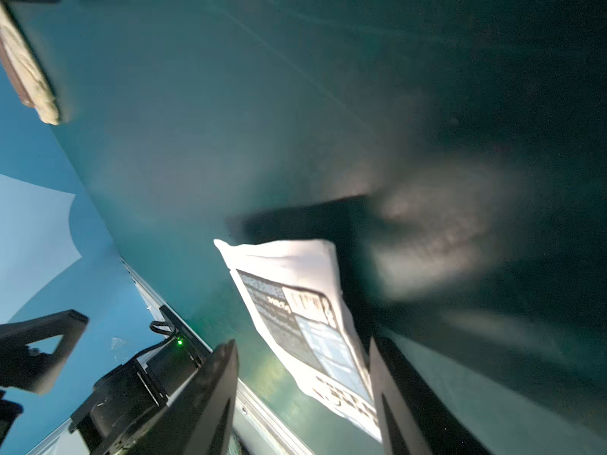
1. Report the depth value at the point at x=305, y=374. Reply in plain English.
The point at x=305, y=374 appears at a camera distance of 14.6 cm.
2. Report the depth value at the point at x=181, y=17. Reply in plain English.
The point at x=181, y=17 appears at a camera distance of 9.2 cm.
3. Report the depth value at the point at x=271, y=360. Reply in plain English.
The point at x=271, y=360 appears at a camera distance of 21.2 cm.
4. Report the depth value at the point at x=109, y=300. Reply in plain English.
The point at x=109, y=300 appears at a camera distance of 60.4 cm.
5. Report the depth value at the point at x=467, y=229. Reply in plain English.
The point at x=467, y=229 appears at a camera distance of 6.6 cm.
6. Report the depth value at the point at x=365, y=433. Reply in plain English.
The point at x=365, y=433 appears at a camera distance of 16.0 cm.
